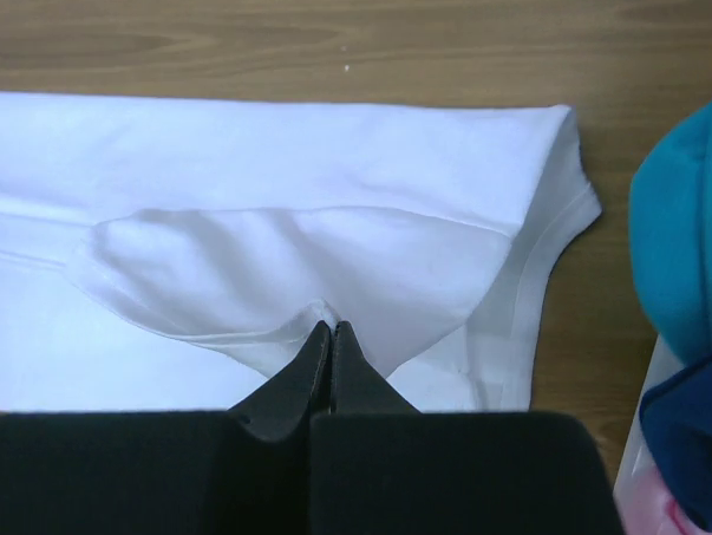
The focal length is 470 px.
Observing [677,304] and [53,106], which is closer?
[677,304]

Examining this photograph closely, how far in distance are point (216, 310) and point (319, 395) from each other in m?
0.13

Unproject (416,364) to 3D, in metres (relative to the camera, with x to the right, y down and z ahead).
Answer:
(0.034, 0.054, 0.259)

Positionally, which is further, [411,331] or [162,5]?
[162,5]

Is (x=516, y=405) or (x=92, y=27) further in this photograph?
(x=92, y=27)

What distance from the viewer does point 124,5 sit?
0.959 ft

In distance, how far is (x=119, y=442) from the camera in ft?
0.11

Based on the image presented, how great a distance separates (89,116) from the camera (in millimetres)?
301

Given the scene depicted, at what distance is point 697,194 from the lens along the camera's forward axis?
11.6 cm

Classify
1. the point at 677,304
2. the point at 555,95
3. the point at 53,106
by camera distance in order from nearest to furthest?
the point at 677,304, the point at 555,95, the point at 53,106

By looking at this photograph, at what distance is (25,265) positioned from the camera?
0.32 m

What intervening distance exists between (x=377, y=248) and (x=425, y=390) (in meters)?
0.09

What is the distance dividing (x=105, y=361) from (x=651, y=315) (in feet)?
1.02

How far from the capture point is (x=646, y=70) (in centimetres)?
22.6

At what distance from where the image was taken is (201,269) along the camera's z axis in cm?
22.2

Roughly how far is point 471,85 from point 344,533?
25.2 cm

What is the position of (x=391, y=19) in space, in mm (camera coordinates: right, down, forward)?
(19, -136, 254)

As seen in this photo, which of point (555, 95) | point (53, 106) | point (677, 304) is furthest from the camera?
point (53, 106)

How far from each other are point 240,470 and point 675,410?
11.7 cm

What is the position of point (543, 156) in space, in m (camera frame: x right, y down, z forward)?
(0.090, -0.053, 0.223)

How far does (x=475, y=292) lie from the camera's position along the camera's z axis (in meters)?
0.22

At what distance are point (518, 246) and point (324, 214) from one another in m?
0.10

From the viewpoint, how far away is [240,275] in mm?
224
